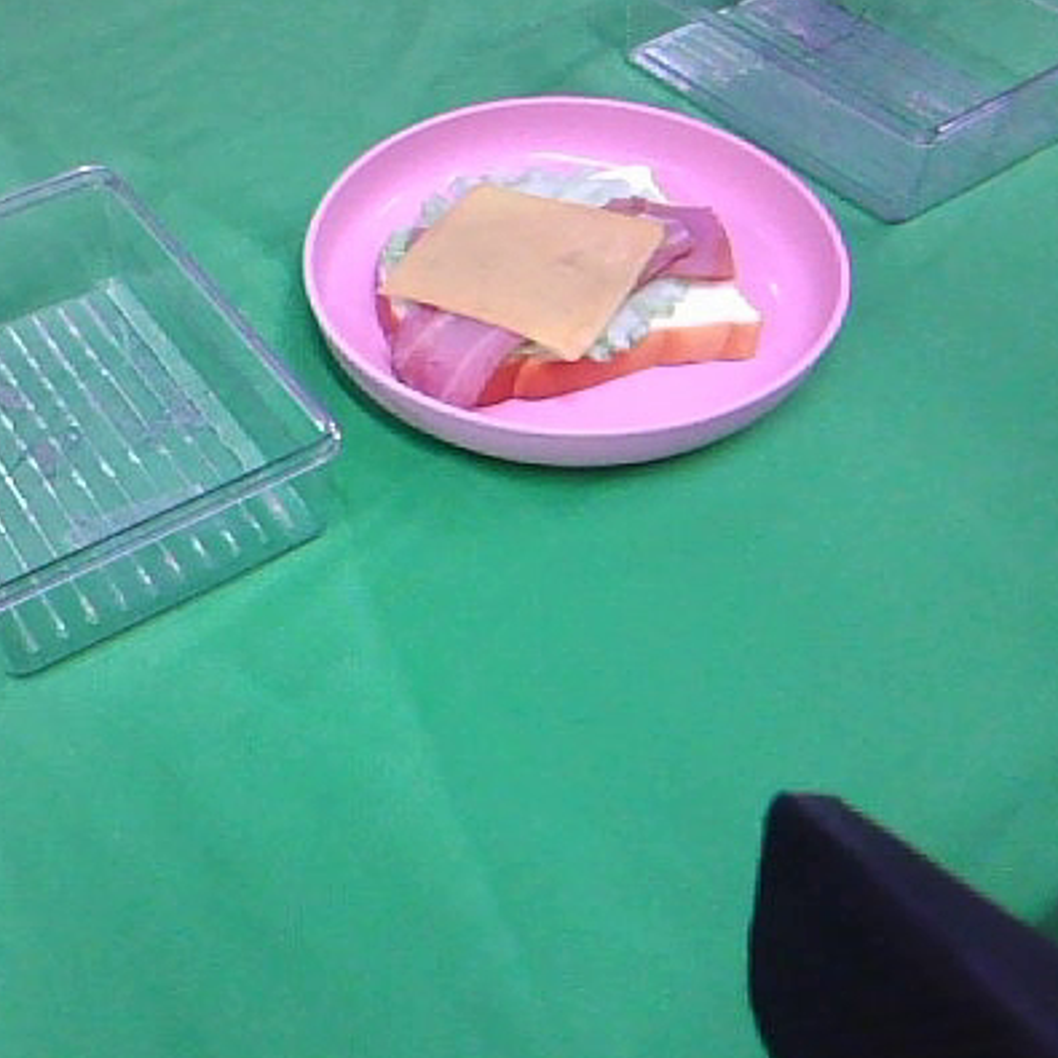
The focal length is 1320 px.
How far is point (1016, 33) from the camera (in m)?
0.621
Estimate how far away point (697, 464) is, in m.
0.488
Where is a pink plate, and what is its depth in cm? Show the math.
Pixel: (649, 416)
Edges: (306, 281), (847, 281)
Apparent size = 847 - 306 = 541 px
True size ≈ 20.7 cm
Distance from the camera = focal length * true size / apparent size = 1320 * 20.7 / 541 = 50.5 cm
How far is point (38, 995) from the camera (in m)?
0.367
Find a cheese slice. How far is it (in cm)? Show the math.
Pixel: (542, 269)
Edges: (432, 225), (626, 294)
Apparent size = sqrt((626 - 432)^2 + (294 - 225)^2) = 206 px
True size ≈ 8.5 cm
Distance from the camera = focal length * true size / apparent size = 1320 * 8.5 / 206 = 54.5 cm
